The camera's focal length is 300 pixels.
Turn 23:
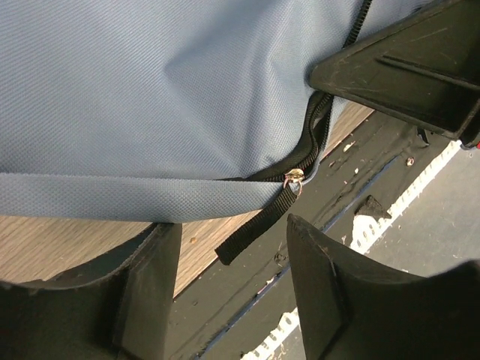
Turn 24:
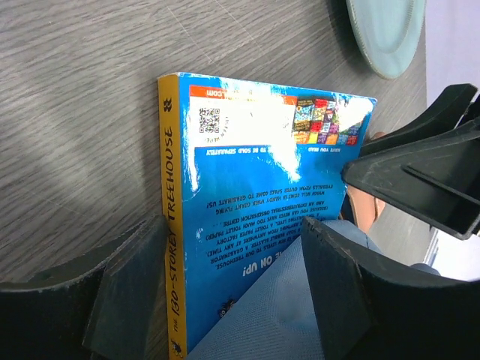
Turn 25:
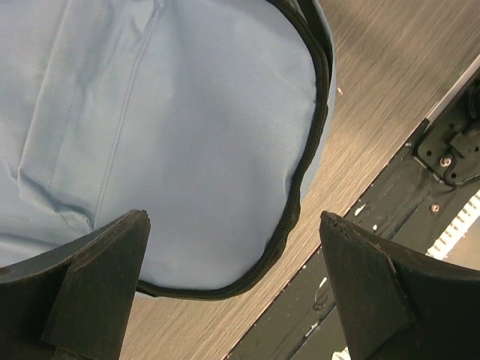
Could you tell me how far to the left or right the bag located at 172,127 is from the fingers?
Left 5.4 centimetres.
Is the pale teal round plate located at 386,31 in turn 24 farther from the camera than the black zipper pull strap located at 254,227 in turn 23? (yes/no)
Yes.
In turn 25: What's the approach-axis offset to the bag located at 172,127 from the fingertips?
Around 11.5 centimetres.
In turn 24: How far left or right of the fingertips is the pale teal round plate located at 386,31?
Right 15.7 centimetres.
